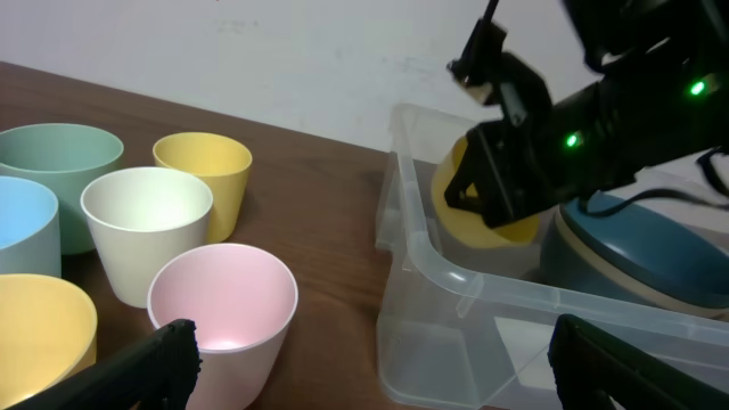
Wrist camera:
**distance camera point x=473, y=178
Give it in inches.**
9.6 inches

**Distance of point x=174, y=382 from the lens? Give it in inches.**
3.4 inches

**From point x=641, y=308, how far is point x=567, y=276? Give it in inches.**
6.6 inches

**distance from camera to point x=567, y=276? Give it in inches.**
13.9 inches

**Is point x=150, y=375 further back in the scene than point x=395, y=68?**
no

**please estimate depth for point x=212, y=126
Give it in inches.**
21.3 inches

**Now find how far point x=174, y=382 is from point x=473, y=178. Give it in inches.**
8.0 inches

